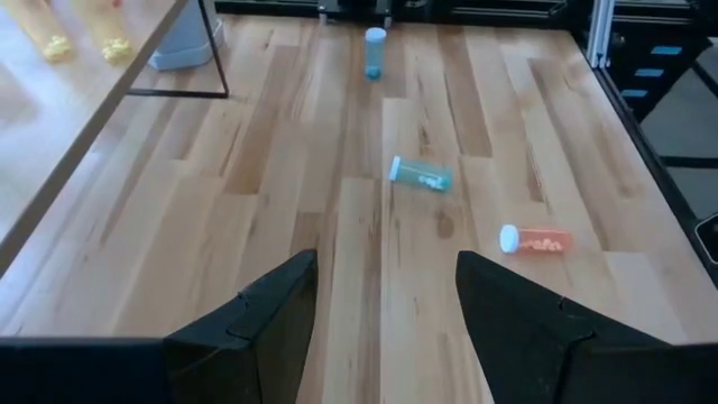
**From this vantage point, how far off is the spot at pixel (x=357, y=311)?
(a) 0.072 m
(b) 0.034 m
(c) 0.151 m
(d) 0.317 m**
(d) 0.317 m

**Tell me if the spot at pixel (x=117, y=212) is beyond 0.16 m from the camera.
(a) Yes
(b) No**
(a) Yes

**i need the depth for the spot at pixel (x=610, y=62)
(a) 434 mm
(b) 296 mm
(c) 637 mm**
(c) 637 mm

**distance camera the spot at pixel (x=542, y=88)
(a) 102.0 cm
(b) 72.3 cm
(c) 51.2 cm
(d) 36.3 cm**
(c) 51.2 cm

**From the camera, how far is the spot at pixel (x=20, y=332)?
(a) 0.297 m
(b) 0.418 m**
(a) 0.297 m

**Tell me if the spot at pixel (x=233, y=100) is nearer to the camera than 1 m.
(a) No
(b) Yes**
(b) Yes

